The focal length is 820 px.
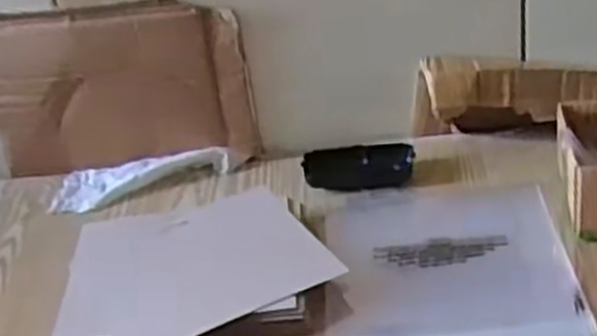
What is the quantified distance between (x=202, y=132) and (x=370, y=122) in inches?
7.26

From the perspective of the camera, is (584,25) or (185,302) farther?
(584,25)

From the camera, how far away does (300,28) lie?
33.65 inches

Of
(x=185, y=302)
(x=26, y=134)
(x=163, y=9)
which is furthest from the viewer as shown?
(x=26, y=134)

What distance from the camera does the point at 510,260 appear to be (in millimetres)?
681

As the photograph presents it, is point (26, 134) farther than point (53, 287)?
Yes

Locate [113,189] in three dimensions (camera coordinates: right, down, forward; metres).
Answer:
(-0.196, 0.023, 0.877)

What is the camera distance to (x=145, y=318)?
653 millimetres

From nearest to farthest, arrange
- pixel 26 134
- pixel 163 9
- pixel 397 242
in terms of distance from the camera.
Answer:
pixel 397 242, pixel 163 9, pixel 26 134

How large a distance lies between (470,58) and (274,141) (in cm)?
22.9

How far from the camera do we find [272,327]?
2.116 feet

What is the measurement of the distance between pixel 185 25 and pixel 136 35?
5.1 cm

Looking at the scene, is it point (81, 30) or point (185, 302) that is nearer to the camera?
point (185, 302)

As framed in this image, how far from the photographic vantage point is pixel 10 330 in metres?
0.71

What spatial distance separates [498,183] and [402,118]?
0.480 feet

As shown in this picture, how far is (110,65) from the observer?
871 mm

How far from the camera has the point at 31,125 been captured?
92.3 centimetres

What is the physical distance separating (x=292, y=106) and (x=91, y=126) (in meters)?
0.23

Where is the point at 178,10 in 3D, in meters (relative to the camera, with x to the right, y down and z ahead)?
(-0.120, -0.158, 0.841)

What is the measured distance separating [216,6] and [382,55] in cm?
17.9

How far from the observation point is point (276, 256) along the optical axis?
2.316 feet

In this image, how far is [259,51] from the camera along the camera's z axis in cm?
86.8

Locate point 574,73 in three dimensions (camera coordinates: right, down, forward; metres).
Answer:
(0.286, -0.098, 0.841)
